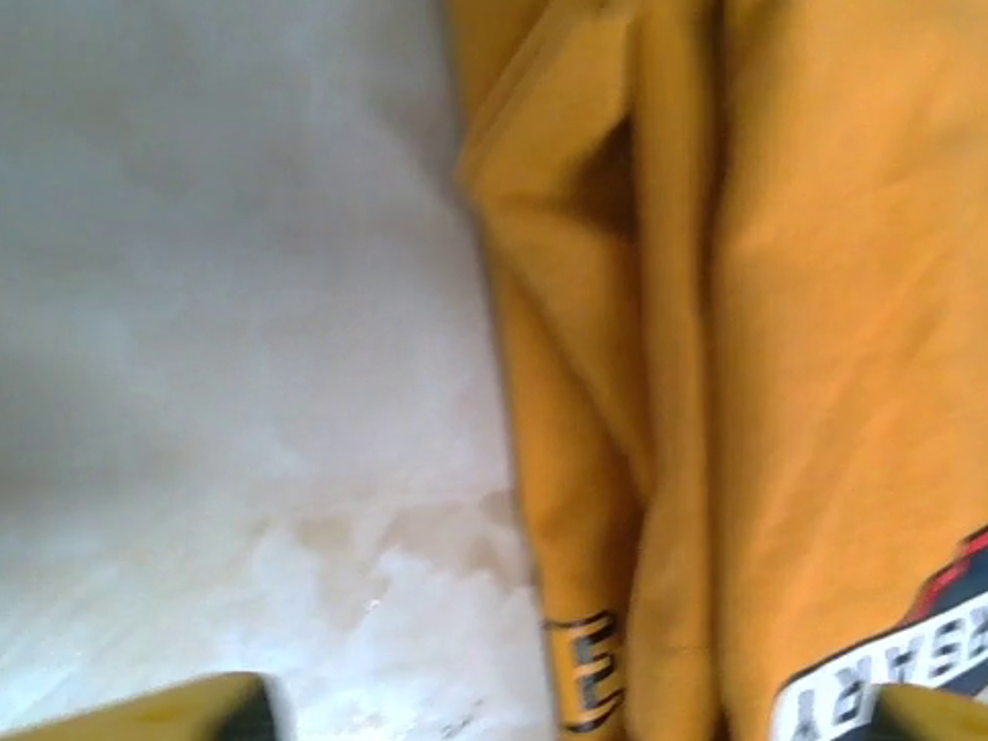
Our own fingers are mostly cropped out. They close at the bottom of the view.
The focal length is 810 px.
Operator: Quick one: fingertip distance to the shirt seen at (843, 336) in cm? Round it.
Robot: 8 cm
